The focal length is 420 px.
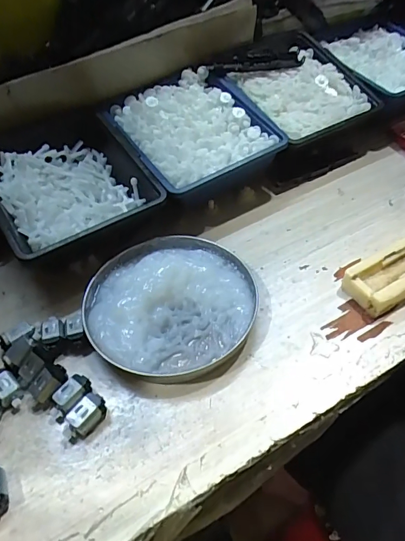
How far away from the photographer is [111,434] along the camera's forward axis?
302 millimetres

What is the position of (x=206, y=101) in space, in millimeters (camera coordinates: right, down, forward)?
(5, -189, 473)

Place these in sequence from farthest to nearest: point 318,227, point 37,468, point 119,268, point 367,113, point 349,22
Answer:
point 349,22
point 367,113
point 318,227
point 119,268
point 37,468

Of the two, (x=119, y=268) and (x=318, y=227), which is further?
(x=318, y=227)

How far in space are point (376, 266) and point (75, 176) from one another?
1.018 feet

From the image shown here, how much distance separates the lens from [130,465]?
0.29 meters

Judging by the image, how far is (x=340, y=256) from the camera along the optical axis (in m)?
0.40

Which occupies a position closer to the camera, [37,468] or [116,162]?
[37,468]

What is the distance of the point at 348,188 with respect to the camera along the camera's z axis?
46.7cm

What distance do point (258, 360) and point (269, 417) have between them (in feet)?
0.15

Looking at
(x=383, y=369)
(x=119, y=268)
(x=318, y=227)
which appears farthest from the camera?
(x=318, y=227)

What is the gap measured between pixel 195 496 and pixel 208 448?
0.103 feet

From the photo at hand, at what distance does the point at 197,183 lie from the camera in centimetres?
40.9

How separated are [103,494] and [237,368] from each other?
5.06 inches

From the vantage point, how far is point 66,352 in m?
0.35

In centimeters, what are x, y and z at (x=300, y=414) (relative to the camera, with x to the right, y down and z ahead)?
(7.1, 10.4, 30.4)

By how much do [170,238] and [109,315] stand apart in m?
0.10

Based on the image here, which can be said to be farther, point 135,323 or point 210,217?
point 210,217

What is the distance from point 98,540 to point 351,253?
310 mm

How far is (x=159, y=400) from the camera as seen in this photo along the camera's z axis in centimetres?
31.7

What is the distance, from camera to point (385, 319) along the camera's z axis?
0.35 metres

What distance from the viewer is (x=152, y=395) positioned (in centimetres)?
32.0

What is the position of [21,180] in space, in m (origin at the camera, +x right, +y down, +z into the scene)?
(-0.175, -0.087, 0.409)
